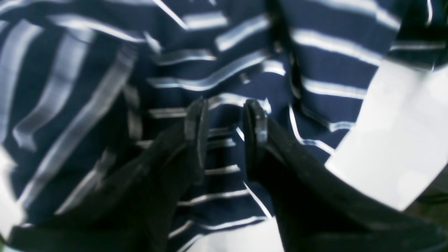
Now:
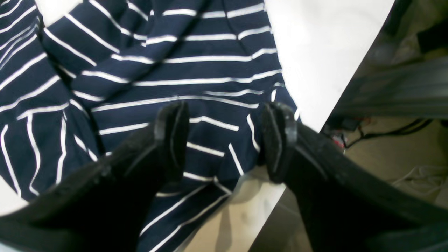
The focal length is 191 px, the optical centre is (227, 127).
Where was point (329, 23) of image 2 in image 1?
out of view
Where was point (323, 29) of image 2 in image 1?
out of view
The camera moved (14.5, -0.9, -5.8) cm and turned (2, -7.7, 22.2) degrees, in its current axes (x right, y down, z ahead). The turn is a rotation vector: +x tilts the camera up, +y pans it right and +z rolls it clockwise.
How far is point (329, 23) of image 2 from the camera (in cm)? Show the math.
In image 1: out of view, so can't triangulate
Depth ≈ 22.1 cm
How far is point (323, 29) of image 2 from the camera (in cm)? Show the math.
In image 1: out of view, so can't triangulate
Depth ≈ 22.2 cm
